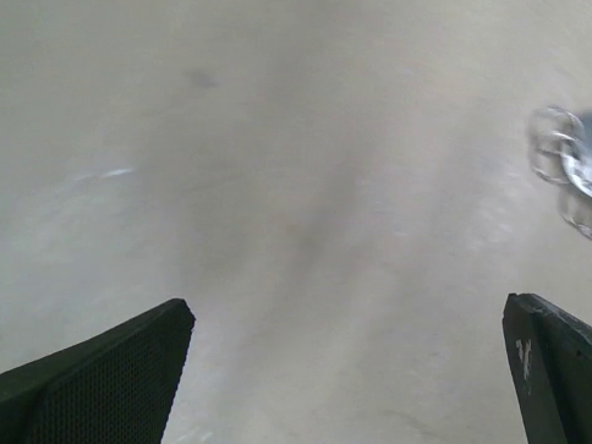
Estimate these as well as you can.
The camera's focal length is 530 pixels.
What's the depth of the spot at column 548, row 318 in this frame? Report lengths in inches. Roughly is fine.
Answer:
4 inches
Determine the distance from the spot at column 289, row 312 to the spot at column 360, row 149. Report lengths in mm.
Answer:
81 millimeters
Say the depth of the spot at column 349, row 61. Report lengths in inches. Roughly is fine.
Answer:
9 inches
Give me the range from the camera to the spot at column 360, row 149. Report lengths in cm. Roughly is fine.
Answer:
24 centimeters
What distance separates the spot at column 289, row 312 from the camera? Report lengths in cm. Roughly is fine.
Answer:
25 centimeters
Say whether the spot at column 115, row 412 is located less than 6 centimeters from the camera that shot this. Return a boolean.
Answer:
false
